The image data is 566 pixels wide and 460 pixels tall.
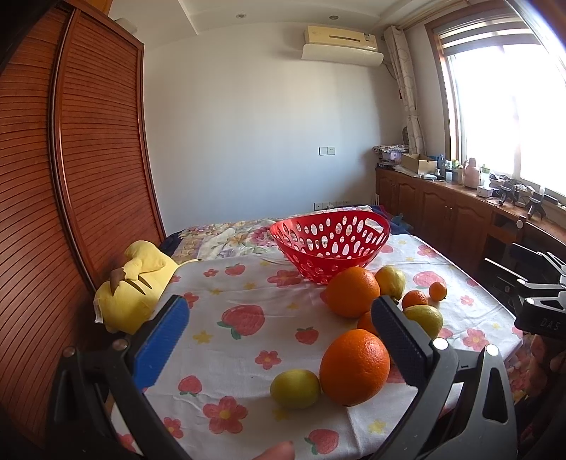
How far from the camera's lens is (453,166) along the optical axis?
1.411 metres

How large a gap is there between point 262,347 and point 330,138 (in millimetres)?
2195

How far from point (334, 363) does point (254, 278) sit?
0.297 meters

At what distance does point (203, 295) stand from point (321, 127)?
209.4 cm

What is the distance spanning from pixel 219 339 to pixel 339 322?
0.192m

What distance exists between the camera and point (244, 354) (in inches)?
10.93

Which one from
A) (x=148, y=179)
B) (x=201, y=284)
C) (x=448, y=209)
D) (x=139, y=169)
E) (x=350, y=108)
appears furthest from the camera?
(x=350, y=108)

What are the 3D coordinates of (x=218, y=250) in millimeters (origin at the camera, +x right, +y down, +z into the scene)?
(-354, 87, 1188)

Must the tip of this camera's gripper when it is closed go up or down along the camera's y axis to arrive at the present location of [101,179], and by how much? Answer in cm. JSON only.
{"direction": "up", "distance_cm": 26.7}

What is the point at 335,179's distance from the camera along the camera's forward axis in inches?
88.98

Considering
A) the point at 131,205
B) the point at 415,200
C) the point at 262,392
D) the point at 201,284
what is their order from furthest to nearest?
the point at 415,200 > the point at 131,205 > the point at 201,284 > the point at 262,392

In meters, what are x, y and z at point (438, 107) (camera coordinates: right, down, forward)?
(1.490, -1.209, 1.380)

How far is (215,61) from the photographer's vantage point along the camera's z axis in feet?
5.206

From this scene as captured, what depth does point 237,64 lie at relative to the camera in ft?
5.370

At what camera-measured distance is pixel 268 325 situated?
33.0 cm

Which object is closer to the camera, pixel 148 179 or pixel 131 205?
pixel 131 205

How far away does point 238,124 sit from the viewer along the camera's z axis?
191.3cm

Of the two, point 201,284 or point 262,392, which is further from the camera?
point 201,284

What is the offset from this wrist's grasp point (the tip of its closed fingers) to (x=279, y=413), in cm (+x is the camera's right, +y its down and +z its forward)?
(-0.1, 17.1, 5.7)

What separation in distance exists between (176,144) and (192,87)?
62.6 centimetres

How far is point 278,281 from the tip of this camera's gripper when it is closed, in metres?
0.321

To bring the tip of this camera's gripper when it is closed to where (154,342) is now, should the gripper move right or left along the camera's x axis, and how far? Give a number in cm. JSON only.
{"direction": "left", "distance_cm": 5.0}

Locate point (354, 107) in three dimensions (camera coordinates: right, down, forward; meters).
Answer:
(0.790, -1.364, 1.939)

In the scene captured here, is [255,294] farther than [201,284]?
No

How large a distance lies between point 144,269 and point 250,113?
182.0 cm

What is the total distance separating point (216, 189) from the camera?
2.153 meters

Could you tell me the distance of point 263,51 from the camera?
5.258 ft
